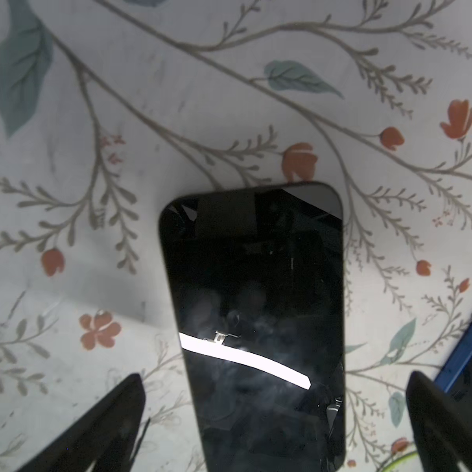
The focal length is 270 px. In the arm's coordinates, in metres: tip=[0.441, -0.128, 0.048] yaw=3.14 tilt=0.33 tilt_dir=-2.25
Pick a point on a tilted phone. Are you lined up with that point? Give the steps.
Tilted phone: pixel (255, 306)
Where the gripper would land: (261, 344)
Offset right in the image ≈ -0.003 m
Offset up in the image ≈ 0.018 m
Image right, in the arm's axes = (cos(yaw), sin(yaw)) = (cos(3.14), sin(3.14)) = (-1.000, 0.002)
Image up, in the arm's axes = (-sin(yaw), cos(yaw)) = (-0.002, -1.000)
Move = offset right × image right + offset up × image up = -0.003 × (-1.000, 0.002) + 0.018 × (-0.002, -1.000) = (0.003, -0.018) m
Goal = tip + move = (0.441, -0.128) + (0.003, -0.018) = (0.444, -0.146) m
Distance to move = √(0.003² + (-0.018)²) = 0.018 m
Lined up (within 0.02 m)? 0.018 < 0.02, so yes
